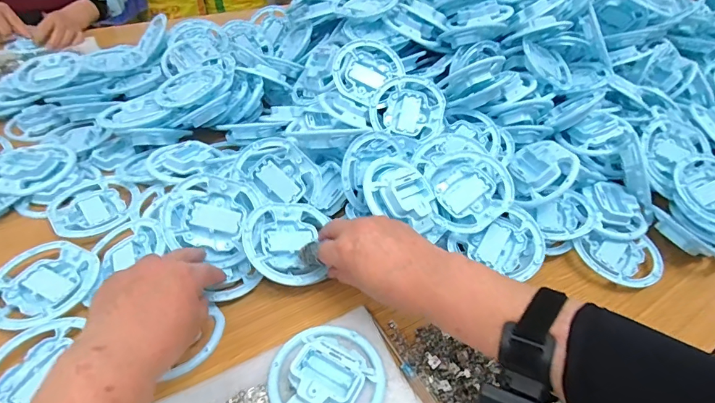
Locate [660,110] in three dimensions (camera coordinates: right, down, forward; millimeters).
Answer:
(487, -146, 648)

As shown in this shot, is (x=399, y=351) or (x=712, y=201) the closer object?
(x=399, y=351)

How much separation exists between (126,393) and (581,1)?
0.804 metres

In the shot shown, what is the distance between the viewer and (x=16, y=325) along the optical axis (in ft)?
1.288

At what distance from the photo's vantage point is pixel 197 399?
0.357 meters

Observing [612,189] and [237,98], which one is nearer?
[612,189]

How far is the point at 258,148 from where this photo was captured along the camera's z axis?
19.00 inches

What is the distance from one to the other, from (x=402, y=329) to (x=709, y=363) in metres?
0.245

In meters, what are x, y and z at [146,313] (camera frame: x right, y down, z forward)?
(-0.154, 0.082, 0.294)

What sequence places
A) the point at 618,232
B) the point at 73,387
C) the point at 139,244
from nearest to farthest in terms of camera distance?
the point at 73,387, the point at 139,244, the point at 618,232

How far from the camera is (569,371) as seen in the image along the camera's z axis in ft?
0.889

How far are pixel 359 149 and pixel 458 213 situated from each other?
14.5 cm

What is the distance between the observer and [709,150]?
1.961 feet

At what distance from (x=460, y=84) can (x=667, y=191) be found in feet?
1.077

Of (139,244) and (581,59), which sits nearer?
(139,244)

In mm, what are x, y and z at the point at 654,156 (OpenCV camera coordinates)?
(433, -66, 588)

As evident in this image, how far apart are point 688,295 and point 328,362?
1.476 feet

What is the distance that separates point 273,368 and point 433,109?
396mm

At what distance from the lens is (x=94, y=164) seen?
0.593m

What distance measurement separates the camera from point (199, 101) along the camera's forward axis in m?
0.632

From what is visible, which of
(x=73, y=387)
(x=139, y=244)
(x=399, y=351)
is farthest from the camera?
(x=139, y=244)

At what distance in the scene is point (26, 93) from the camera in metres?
0.693

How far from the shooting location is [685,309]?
1.589ft
